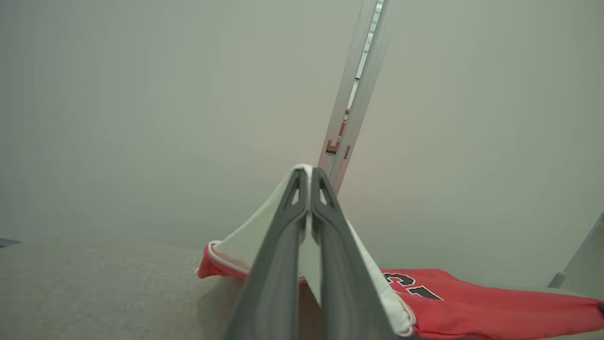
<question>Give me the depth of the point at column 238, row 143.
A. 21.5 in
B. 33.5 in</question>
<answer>A</answer>
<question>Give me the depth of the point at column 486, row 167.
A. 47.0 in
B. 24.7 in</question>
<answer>B</answer>
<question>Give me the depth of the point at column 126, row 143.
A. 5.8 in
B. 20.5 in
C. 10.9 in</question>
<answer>B</answer>
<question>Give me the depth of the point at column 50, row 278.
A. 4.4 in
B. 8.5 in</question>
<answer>B</answer>
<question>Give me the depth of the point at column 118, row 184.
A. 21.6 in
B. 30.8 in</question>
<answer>A</answer>
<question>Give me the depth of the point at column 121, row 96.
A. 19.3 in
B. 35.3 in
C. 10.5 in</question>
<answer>A</answer>
